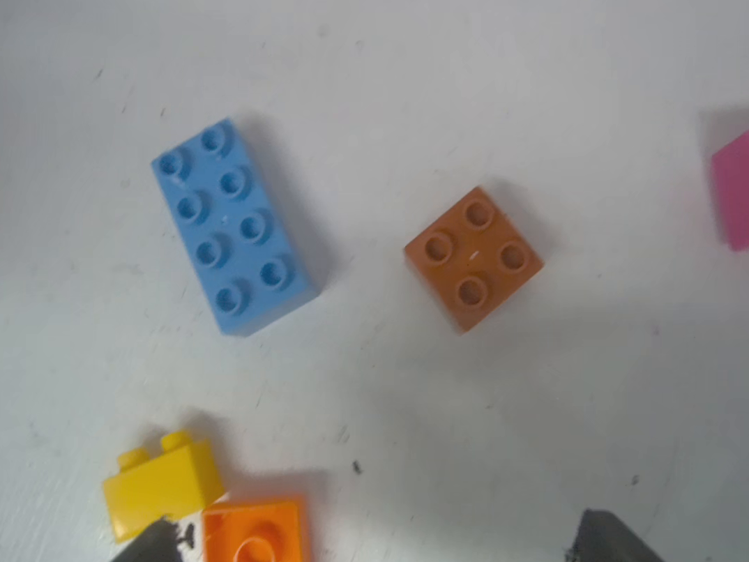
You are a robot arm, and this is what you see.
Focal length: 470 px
Operator: which direction should the gripper slide sideways so it gets farther from the blue brick at (257, 285)?
A: right
B: left
Robot: A
Operator: Seen from the wrist camera, is moving the yellow brick at (169, 486) toward the brown lego brick at (471, 256) a move to the right or to the left?
A: left
B: right
Robot: B
Operator: In the image, should the yellow brick at (169, 486) move up or down to reach the brown lego brick at (471, 256)?
A: down
B: up
Robot: B
Operator: To reach the yellow brick at (169, 486) in this image, which way should the blue brick at (257, 285) go vertically?
A: up
B: down
Robot: B
Operator: Determine whether a 0.05 m forward translation of the gripper leaves the fingertips short of the point level with the brown lego brick at (471, 256).
A: No
B: Yes
Robot: B
